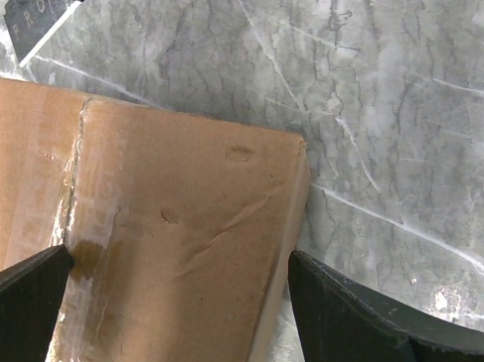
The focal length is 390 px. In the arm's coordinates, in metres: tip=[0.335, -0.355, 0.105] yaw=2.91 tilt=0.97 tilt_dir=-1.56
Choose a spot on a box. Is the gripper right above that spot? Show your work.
Box: at (175, 209)
Spot straight below the gripper: (177, 258)
Gap right in the image ≈ 0.006 m
Gap up in the image ≈ 0.018 m
Image right, in the arm's axes = (cos(yaw), sin(yaw)) = (cos(2.91), sin(2.91)) = (-0.973, 0.230)
Image up, in the arm's axes = (-sin(yaw), cos(yaw)) = (-0.230, -0.973)
Move = gap right × image right + gap up × image up = 0.006 × (-0.973, 0.230) + 0.018 × (-0.230, -0.973) = (-0.010, -0.016) m
New position = tip + move = (0.335, -0.355) + (-0.010, -0.016) = (0.325, -0.371) m
Length of the move = √((-0.010)² + (-0.016)²) = 0.019 m
Lined up (within 0.02 m)? 0.019 < 0.02, so yes
